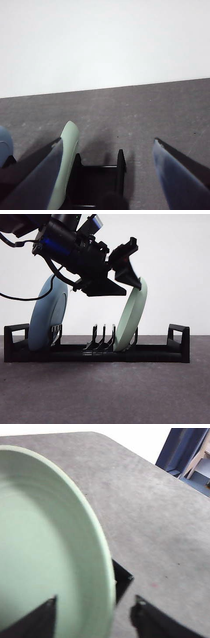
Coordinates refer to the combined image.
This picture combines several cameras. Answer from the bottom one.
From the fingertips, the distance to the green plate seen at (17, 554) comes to 12.1cm.
